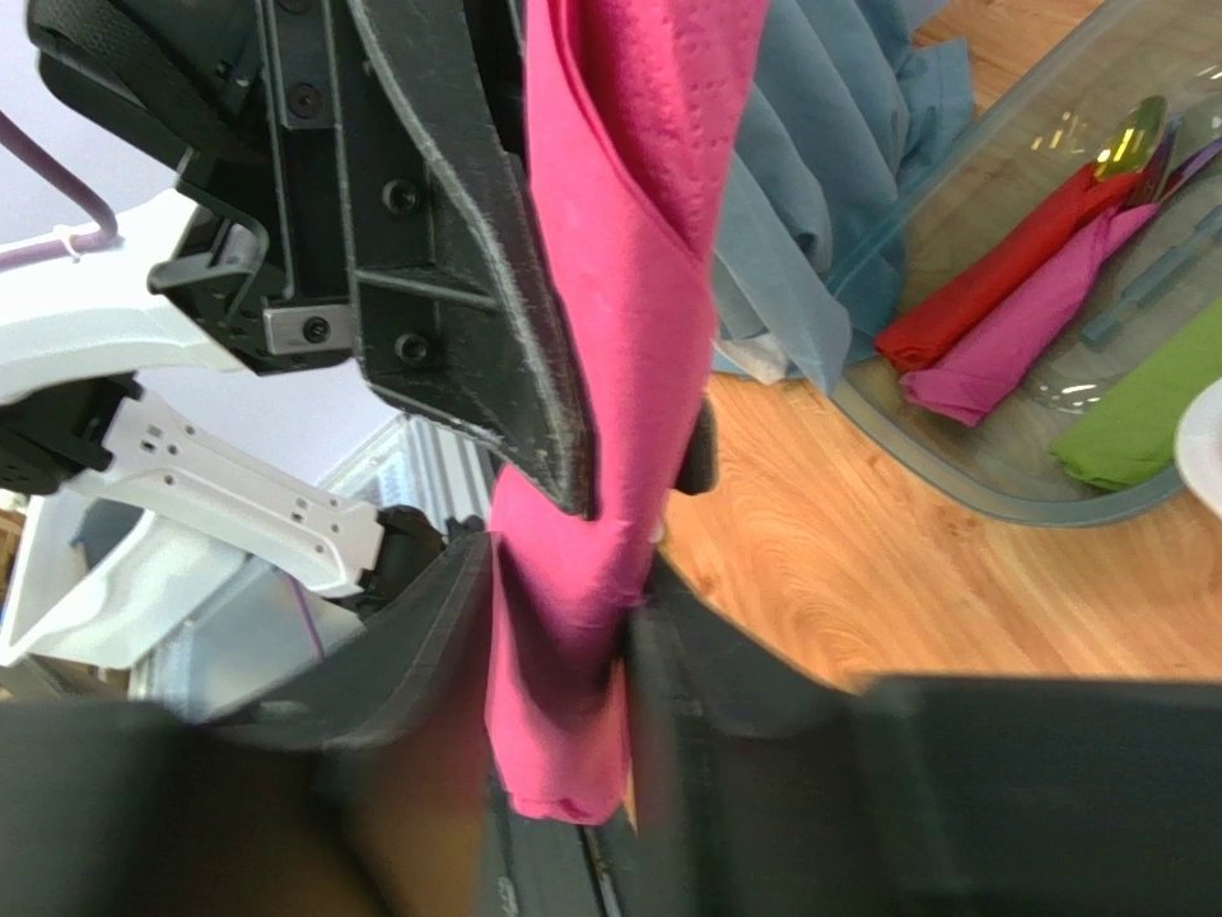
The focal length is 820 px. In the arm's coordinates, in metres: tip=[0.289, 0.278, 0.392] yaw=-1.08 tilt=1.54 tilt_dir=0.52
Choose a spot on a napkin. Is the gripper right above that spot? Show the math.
Napkin: at (924, 333)
Spot straight below the gripper: (1014, 877)
Gap right in the image ≈ 0.051 m, after correcting for the viewing angle (in raw pixels, the point is left of the landing spot)
Gap up in the image ≈ 0.297 m
Image right, in the arm's axes = (cos(yaw), sin(yaw)) = (cos(-1.08), sin(-1.08)) = (0.471, -0.882)
Image up, in the arm's axes = (-sin(yaw), cos(yaw)) = (0.882, 0.471)
Move = gap right · image right + gap up · image up = 0.051 · (0.471, -0.882) + 0.297 · (0.882, 0.471) = (0.286, 0.095) m
New position = tip + move = (0.289, 0.278) + (0.286, 0.095) = (0.575, 0.373) m
Distance to move = √(0.286² + 0.095²) = 0.301 m
Lined up (within 0.02 m)? 0.301 ≥ 0.02, so no
